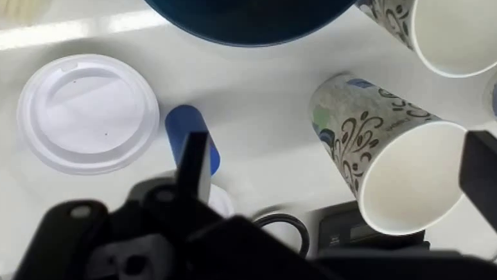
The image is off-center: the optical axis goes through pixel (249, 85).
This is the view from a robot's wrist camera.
[request] xyz of the cup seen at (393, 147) relative to the camera, in centimeters, axes x right, y down, z forward.
[reply] 9.3, 4.0, 30.8
[request] What would the coordinates of the blue cylinder be in the camera's reference frame (x right, y down, z forward), in centimeters?
[reply] -4.8, 2.5, 33.6
